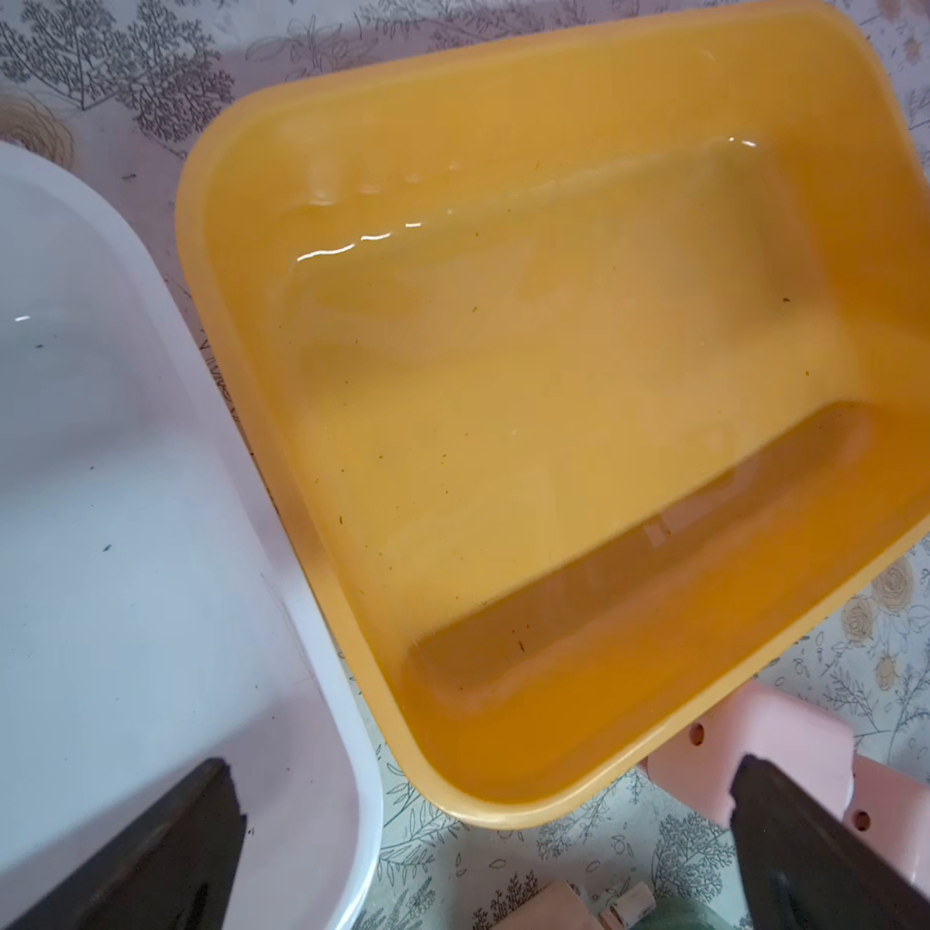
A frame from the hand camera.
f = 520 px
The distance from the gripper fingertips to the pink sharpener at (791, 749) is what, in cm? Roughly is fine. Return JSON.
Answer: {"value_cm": 17}
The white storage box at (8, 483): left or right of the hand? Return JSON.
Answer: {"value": "left"}
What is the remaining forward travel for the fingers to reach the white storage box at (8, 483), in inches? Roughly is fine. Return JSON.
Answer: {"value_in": 4}
